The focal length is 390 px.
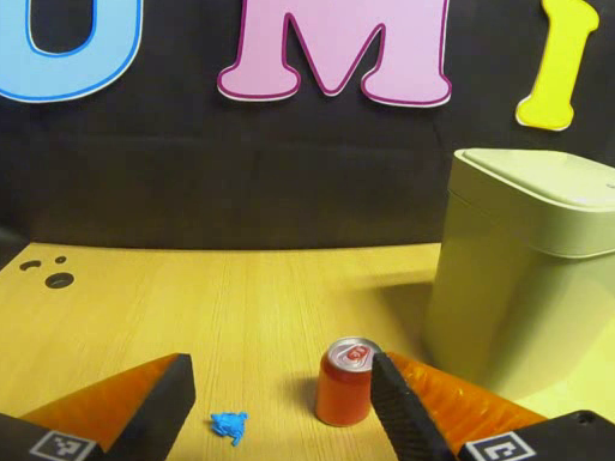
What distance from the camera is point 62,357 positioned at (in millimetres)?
404

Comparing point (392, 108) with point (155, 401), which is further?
point (392, 108)

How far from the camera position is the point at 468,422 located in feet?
0.332

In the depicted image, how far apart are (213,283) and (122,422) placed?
52.4 cm

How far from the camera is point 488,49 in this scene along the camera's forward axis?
508 millimetres

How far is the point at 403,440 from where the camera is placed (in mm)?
112

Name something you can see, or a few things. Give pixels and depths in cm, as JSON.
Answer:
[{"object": "wooden table", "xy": [184, 289], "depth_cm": 58.2}, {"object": "pale green bin", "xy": [542, 265], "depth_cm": 25.9}, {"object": "small blue crumpled paper", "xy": [230, 425], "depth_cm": 34.2}, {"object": "orange-red pop can", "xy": [348, 383], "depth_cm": 32.6}]

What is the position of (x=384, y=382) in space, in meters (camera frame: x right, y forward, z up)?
(0.032, 0.143, -0.071)

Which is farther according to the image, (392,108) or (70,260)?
(70,260)

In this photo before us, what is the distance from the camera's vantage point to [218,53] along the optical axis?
468 mm

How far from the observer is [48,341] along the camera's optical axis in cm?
42.1

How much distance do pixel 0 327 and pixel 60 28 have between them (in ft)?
1.672

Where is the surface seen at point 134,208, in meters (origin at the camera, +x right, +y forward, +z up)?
(-0.295, 0.609, 0.037)

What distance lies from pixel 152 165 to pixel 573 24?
0.810m

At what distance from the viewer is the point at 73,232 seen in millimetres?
621

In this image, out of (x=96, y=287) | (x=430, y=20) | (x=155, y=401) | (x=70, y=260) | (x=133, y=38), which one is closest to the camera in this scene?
(x=155, y=401)

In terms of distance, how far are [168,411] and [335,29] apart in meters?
0.533

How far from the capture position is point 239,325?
51.9 cm
